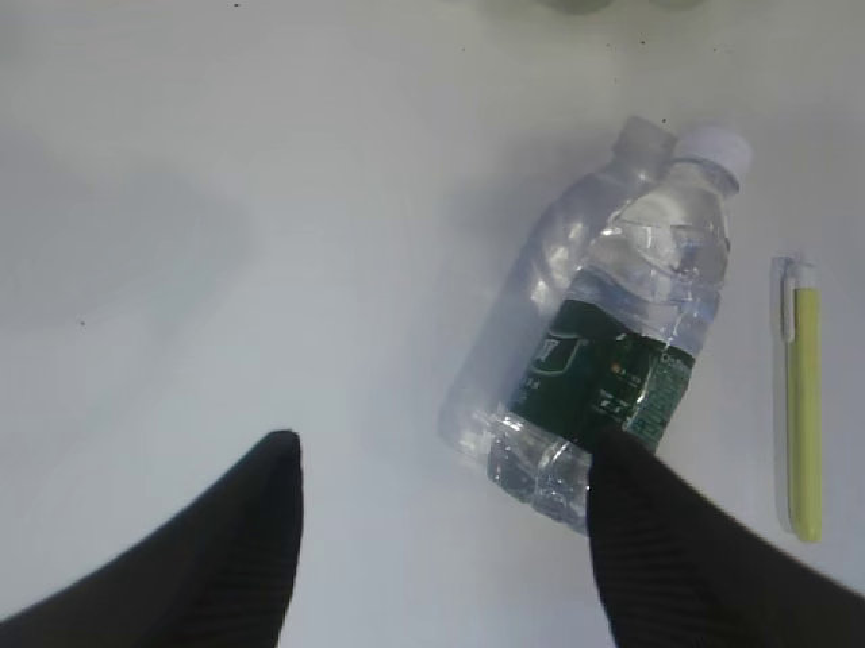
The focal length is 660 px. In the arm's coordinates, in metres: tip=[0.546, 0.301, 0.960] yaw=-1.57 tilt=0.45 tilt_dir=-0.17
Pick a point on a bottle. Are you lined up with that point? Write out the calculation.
Bottle: pixel (616, 351)
Going straight down, the gripper lands at: (405, 401)
Gap right in the picture ~ 0.079 m
Gap up in the picture ~ 0.024 m
Picture right, in the arm's axes = (cos(yaw), sin(yaw)) = (cos(-1.57), sin(-1.57)) = (0.001, -1.000)
Picture up, in the arm's axes = (-sin(yaw), cos(yaw)) = (1.000, 0.001)
Move = gap right * picture right + gap up * picture up = 0.079 * (0.001, -1.000) + 0.024 * (1.000, 0.001) = (0.024, -0.079) m
Goal = tip + move = (0.546, 0.301) + (0.024, -0.079) = (0.570, 0.222) m
Length of the move = sqrt(0.024**2 + (-0.079)**2) = 0.083 m
Lined up (within 0.02 m)? 0.083 >= 0.02, so no
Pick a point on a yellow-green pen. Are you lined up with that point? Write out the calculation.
Yellow-green pen: pixel (800, 317)
Going straight down, the gripper lands at: (405, 401)
Gap right in the picture ~ 0.183 m
Gap up in the picture ~ 0.042 m
Picture right, in the arm's axes = (cos(yaw), sin(yaw)) = (cos(-1.57), sin(-1.57)) = (0.001, -1.000)
Picture up, in the arm's axes = (-sin(yaw), cos(yaw)) = (1.000, 0.001)
Move = gap right * picture right + gap up * picture up = 0.183 * (0.001, -1.000) + 0.042 * (1.000, 0.001) = (0.042, -0.183) m
Goal = tip + move = (0.546, 0.301) + (0.042, -0.183) = (0.588, 0.118) m
Length of the move = sqrt(0.042**2 + (-0.183)**2) = 0.188 m
Lined up (within 0.02 m)? 0.188 >= 0.02, so no
